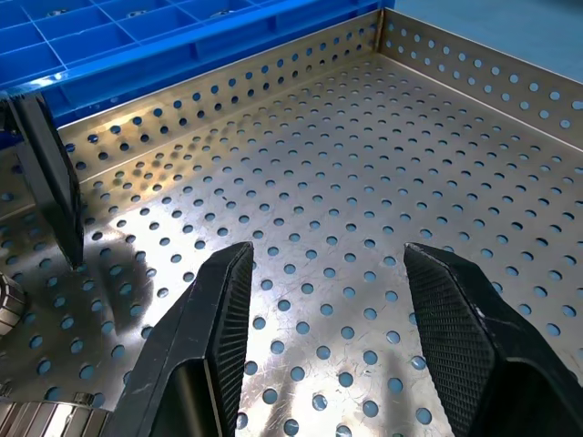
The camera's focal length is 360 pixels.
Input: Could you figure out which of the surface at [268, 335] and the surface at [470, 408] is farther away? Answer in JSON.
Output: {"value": "surface at [268, 335]"}
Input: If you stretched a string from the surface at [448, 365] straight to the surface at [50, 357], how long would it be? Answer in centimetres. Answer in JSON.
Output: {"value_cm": 18.0}
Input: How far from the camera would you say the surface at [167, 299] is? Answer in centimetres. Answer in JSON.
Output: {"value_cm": 18.8}
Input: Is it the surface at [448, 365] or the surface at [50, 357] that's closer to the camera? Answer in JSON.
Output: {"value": "surface at [448, 365]"}
